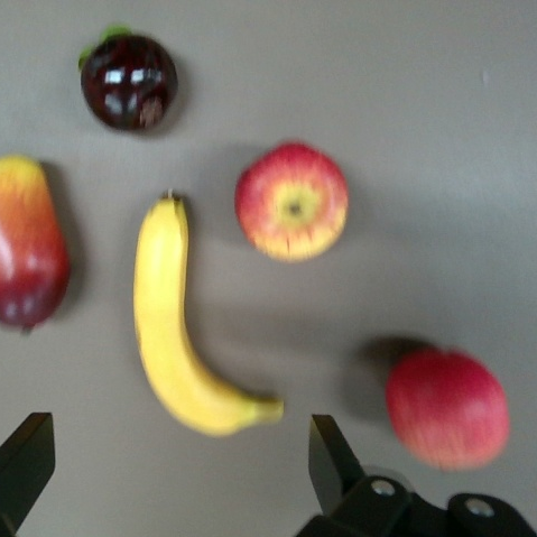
What horizontal-and-vertical displacement aligns the gripper with the oblong red-yellow mango at (x=16, y=240)?

Left: 4.6 in, up: 2.9 in

Tell me the along-axis distance from the gripper's tips to the oblong red-yellow mango at (x=16, y=240).

Roughly 4.9 in

